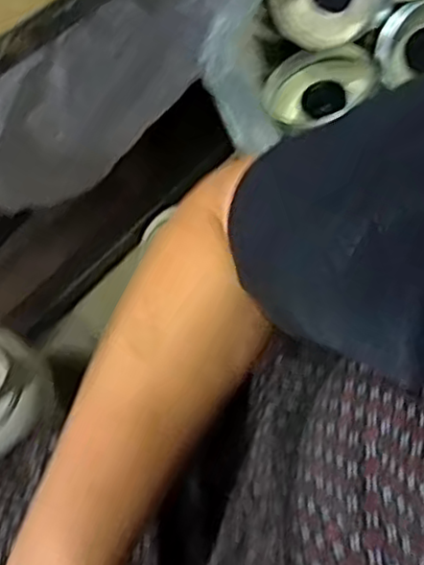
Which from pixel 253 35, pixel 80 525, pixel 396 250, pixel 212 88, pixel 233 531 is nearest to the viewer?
pixel 396 250

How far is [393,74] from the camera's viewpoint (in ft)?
2.929

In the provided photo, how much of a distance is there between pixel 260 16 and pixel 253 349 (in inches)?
24.29

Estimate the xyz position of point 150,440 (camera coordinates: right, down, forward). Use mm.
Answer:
(-29, 71, 330)

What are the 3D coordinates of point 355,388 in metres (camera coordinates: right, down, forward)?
(0.066, 0.047, 0.326)

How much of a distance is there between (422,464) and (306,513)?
3.02 inches

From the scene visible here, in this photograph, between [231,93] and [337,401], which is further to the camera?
[231,93]

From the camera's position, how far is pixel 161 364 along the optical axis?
1.114 ft

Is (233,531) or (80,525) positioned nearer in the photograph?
(80,525)

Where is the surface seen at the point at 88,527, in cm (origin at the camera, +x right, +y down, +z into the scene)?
(-5.2, 10.1, 30.6)

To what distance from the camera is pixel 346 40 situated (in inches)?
35.95

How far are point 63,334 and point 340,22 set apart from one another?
1.894ft

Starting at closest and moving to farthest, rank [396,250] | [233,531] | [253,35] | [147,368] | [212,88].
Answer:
1. [396,250]
2. [147,368]
3. [233,531]
4. [212,88]
5. [253,35]

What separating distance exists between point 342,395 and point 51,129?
58.8 cm

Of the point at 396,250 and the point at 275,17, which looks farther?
the point at 275,17

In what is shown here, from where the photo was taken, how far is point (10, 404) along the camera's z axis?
0.645 m

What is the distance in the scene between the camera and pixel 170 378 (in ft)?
1.114

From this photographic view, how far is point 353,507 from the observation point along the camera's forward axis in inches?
11.26

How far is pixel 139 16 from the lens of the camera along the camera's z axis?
2.870 ft

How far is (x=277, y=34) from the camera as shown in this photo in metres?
0.889

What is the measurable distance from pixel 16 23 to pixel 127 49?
404mm

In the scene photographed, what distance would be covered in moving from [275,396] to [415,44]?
2.236 feet

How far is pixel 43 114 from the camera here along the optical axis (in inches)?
31.02
